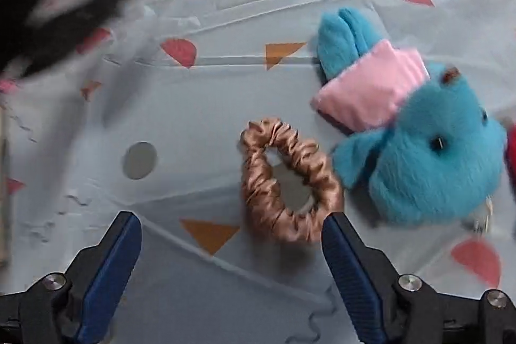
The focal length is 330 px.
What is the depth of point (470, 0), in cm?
20.8
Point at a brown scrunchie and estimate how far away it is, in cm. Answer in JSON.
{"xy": [271, 218], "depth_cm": 15.8}
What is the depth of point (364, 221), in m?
0.164
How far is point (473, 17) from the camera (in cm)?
20.2
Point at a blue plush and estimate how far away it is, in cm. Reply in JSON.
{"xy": [428, 168], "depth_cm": 12.0}
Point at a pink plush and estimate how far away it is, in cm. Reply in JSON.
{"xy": [366, 98], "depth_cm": 16.8}
